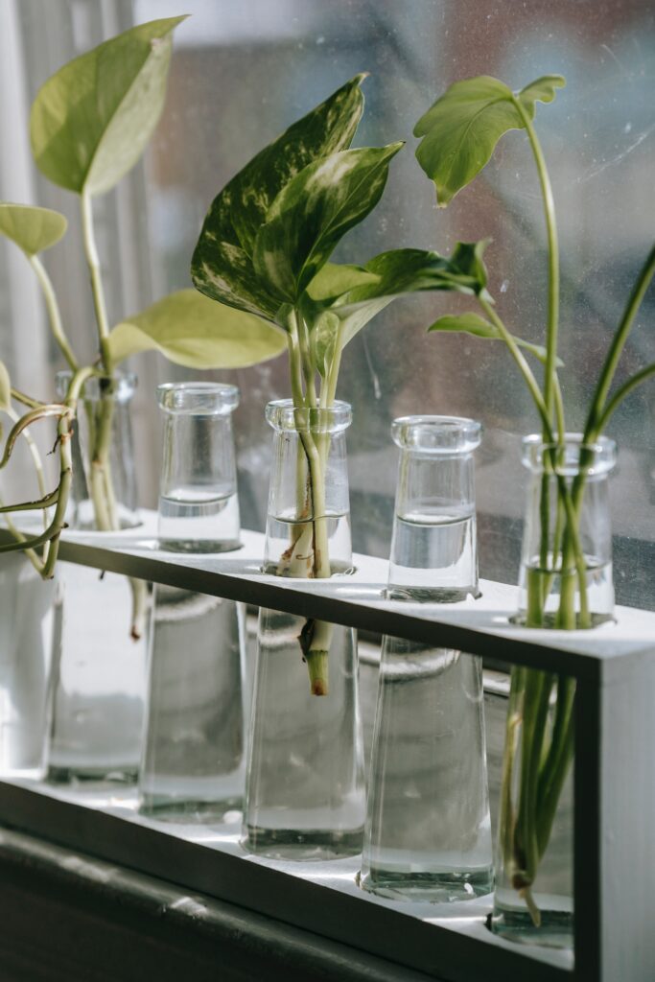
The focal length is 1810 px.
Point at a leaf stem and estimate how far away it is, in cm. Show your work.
Location: (553, 262)
Endpoints: (515, 97), (549, 418)
Apparent size = √((549 − 515)² + (418 − 97)²) = 323 px
Physical size ≈ 9.2 cm
Distance from the camera = focal length × physical size / apparent size = 1810 × 9.2 / 323 = 51.6 cm
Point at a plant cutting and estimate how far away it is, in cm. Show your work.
Location: (315, 290)
Endpoints: (315, 692), (339, 88)
Apparent size = √((339 − 315)² + (692 − 88)²) = 604 px
Physical size ≈ 18.3 cm
Distance from the camera = focal length × physical size / apparent size = 1810 × 18.3 / 604 = 54.8 cm
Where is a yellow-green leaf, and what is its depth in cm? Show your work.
Location: (258, 197)
Endpoints: (207, 294), (359, 75)
Apparent size = √((359 − 207)² + (294 − 75)²) = 267 px
Physical size ≈ 8.1 cm
Distance from the camera = focal length × physical size / apparent size = 1810 × 8.1 / 267 = 54.9 cm
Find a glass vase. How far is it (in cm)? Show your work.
Location: (550, 697)
Endpoints: (527, 941), (574, 434)
Apparent size = √((574 − 527)² + (941 − 434)²) = 509 px
Physical size ≈ 14.6 cm
Distance from the camera = focal length × physical size / apparent size = 1810 × 14.6 / 509 = 51.9 cm
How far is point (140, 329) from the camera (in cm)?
64.5
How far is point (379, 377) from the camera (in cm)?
68.3
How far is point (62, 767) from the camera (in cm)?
65.1
